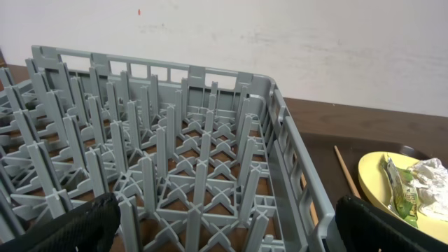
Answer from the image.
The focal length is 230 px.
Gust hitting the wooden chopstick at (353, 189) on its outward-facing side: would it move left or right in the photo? left
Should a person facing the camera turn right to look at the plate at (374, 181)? no
